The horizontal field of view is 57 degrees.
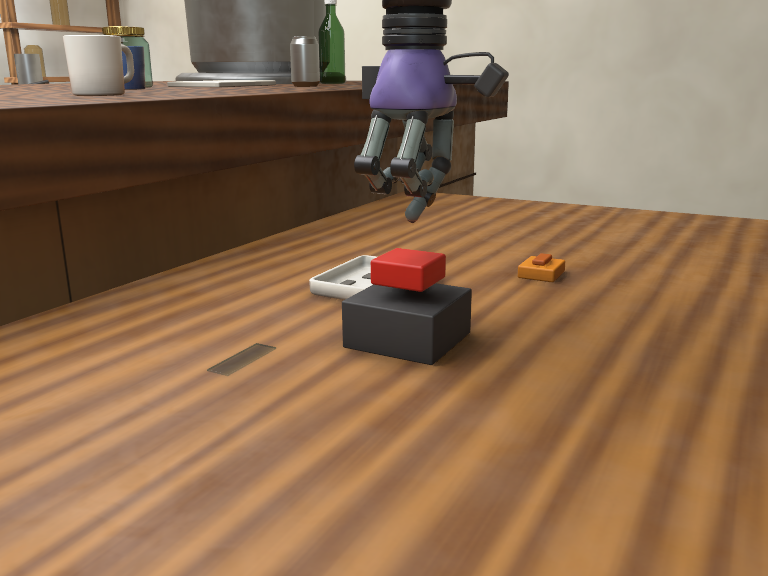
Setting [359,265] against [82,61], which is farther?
[82,61]

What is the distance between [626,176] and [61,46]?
142.98 inches

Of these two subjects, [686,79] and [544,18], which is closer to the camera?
[686,79]

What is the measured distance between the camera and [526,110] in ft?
12.211

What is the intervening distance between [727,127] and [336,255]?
2.882 metres

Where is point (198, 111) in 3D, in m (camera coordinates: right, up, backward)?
(-0.272, 0.259, -1.036)

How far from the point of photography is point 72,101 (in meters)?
0.932

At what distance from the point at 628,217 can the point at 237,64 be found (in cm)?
119.4

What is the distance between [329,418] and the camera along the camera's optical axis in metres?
0.571

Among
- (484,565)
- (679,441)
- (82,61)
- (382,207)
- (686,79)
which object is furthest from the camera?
(686,79)

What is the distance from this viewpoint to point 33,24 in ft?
13.509

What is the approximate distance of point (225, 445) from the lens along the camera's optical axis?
0.530 m

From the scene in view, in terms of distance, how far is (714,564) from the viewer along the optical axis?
401 millimetres

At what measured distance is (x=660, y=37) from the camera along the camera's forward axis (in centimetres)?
333.6

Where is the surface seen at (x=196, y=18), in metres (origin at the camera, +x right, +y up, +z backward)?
(-0.529, 0.761, -1.995)

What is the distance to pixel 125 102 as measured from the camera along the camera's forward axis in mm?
917

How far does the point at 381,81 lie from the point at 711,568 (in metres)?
0.456

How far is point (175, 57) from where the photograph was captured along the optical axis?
185.99 inches

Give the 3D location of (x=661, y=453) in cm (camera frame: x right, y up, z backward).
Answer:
(20.3, -12.1, -51.7)

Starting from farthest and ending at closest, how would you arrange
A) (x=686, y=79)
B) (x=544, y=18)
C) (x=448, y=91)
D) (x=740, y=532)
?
(x=544, y=18)
(x=686, y=79)
(x=448, y=91)
(x=740, y=532)

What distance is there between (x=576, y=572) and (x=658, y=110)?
3.421 m

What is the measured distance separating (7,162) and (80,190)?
10.1cm

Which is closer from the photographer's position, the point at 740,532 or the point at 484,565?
the point at 484,565
